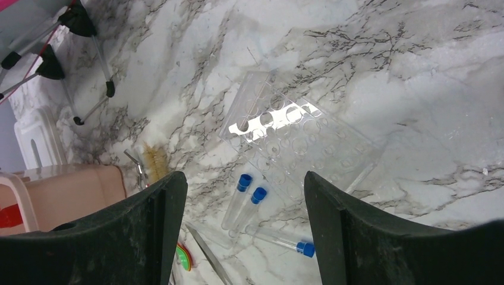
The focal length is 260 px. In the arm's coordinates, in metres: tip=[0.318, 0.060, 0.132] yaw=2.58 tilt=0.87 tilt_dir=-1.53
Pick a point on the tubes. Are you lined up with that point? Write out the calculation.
Tubes: at (249, 207)
Spot straight below the gripper: (317, 144)
Error right in the picture ≈ -0.078 m
Error up in the picture ≈ -0.083 m
Picture right, in the arm's axes = (cos(yaw), sin(yaw)) = (cos(2.58), sin(2.58)) = (-0.846, 0.533)
Picture up, in the arm's axes = (-sin(yaw), cos(yaw)) = (-0.533, -0.846)
Move = error right × picture right + error up × picture up = -0.078 × (-0.846, 0.533) + (-0.083) × (-0.533, -0.846) = (0.110, 0.029) m
New position = tip + move = (0.318, 0.060) + (0.110, 0.029) = (0.428, 0.089) m
Distance to move = √(0.110² + 0.029²) = 0.114 m
Lined up (within 0.02 m)? 0.114 ≥ 0.02, so no
